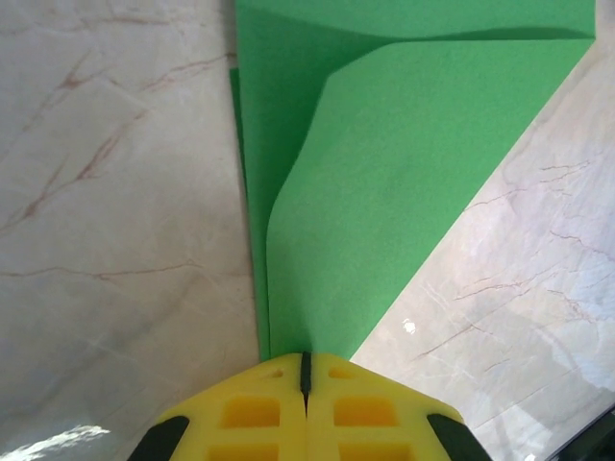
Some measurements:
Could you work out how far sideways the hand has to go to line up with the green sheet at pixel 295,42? Left 0.2 centimetres.
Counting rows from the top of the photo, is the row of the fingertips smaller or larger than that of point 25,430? Smaller.
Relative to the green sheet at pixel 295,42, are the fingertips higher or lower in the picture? Lower.
